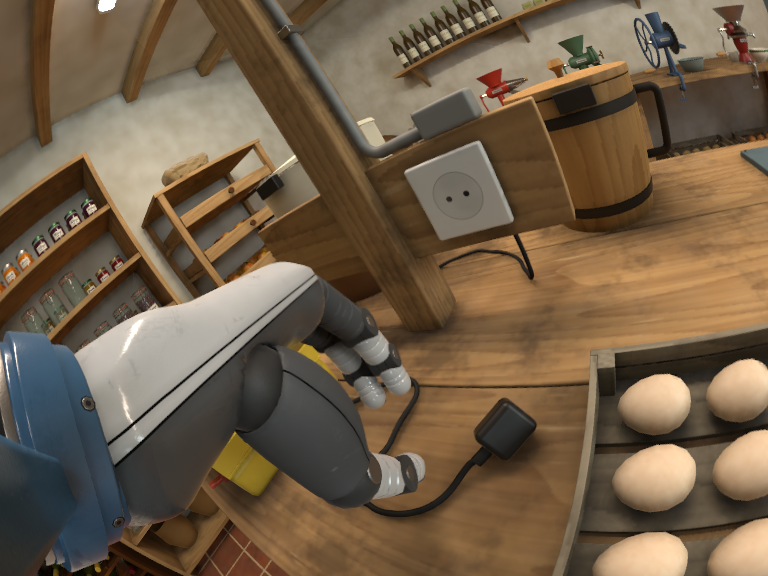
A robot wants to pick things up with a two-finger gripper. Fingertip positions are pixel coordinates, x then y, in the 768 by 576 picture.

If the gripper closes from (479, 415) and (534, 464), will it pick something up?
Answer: Yes

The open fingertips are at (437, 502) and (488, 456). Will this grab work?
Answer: No

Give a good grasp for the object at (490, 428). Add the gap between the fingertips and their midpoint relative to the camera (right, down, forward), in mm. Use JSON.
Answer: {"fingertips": [[456, 448], [492, 493]], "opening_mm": 56, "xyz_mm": [70, 142, 216]}

